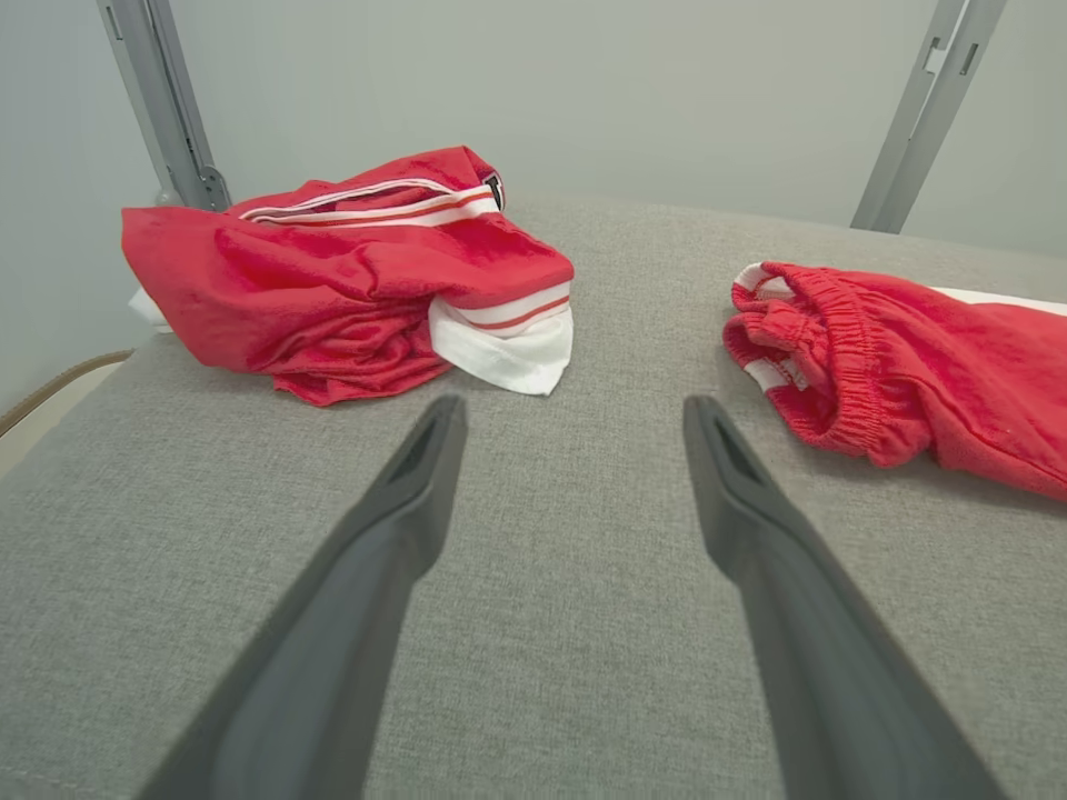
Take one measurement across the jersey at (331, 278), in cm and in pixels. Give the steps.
Real size ≈ 20.3 cm
Edge pixels: (140, 287), (573, 267)
Apparent size = √((573 - 140)² + (287 - 267)²) = 433 px
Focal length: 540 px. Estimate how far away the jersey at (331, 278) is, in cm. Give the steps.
Distance = focal length · real size / apparent size = 540 · 20.3 / 433 = 25.3 cm
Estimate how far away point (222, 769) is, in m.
0.05
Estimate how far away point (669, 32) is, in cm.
65.9
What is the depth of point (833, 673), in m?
0.06
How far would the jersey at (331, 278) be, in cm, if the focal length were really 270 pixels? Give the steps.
Distance = focal length · real size / apparent size = 270 · 20.3 / 433 = 12.7 cm
